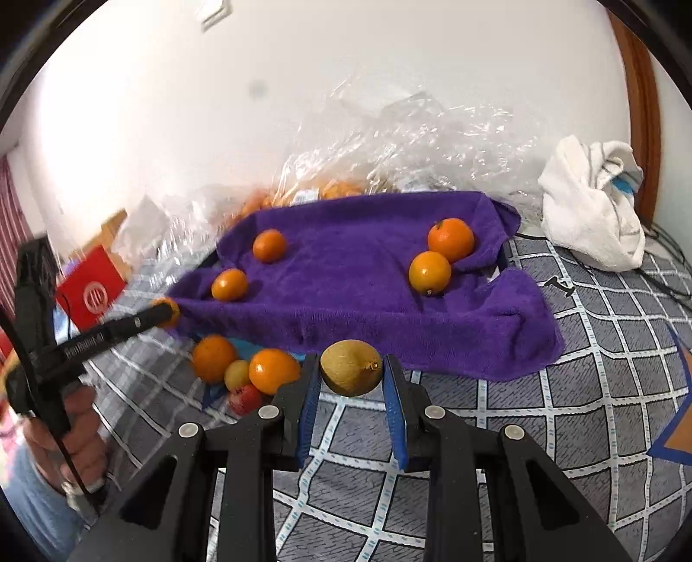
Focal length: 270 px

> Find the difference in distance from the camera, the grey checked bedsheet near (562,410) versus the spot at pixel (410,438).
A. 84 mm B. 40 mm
B. 40 mm
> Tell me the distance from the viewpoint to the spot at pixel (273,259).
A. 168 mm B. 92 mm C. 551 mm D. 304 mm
D. 304 mm
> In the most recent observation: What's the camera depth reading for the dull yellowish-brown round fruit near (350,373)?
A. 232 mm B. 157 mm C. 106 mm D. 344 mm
C. 106 mm
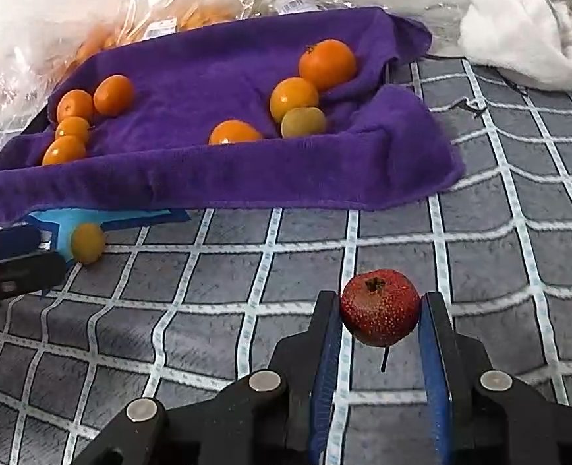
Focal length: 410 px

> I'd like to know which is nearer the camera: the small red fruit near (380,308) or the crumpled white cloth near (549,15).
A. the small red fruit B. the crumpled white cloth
A. the small red fruit
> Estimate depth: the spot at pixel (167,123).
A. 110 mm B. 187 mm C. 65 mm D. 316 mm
D. 316 mm
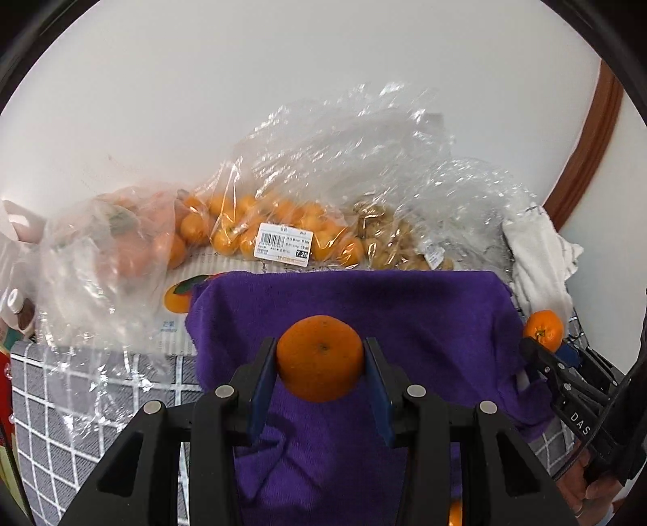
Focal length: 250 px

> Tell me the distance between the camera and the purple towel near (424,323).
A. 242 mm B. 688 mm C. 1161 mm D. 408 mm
A. 242 mm
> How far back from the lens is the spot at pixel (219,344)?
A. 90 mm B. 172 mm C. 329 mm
B. 172 mm
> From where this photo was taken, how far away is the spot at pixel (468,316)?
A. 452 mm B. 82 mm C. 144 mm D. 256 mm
D. 256 mm
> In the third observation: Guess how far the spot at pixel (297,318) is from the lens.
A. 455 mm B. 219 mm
B. 219 mm
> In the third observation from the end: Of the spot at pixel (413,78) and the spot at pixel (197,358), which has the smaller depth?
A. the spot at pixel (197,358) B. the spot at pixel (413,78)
A. the spot at pixel (197,358)
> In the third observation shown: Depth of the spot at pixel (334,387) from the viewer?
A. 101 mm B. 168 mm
A. 101 mm
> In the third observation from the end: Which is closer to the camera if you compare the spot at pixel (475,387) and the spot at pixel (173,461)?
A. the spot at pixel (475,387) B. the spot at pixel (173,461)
B. the spot at pixel (173,461)
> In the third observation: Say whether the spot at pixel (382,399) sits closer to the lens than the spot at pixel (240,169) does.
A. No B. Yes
B. Yes
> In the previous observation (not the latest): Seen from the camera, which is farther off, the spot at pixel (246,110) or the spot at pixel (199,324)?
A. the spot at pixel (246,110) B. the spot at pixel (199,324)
A. the spot at pixel (246,110)
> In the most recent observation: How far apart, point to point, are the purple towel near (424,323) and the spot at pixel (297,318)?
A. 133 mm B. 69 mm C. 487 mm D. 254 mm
A. 133 mm
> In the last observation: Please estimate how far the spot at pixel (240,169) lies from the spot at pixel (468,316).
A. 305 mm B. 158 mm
A. 305 mm
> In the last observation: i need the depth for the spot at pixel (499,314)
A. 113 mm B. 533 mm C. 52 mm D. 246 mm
D. 246 mm
